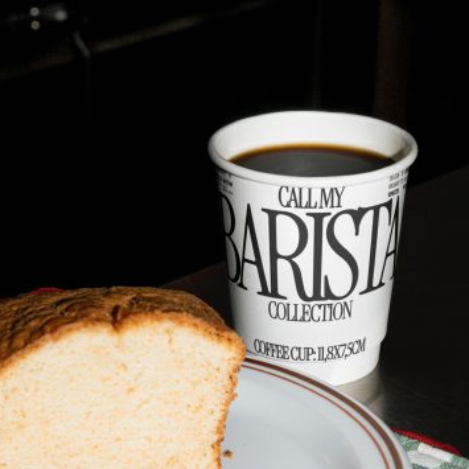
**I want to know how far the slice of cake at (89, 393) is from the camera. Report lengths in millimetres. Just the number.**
654

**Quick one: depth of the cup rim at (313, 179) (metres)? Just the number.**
0.663

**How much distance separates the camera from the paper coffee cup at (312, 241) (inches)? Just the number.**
26.6

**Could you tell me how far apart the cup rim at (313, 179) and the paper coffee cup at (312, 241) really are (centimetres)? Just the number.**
2.6

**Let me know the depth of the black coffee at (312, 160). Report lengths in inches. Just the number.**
28.1

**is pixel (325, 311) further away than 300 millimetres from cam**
yes

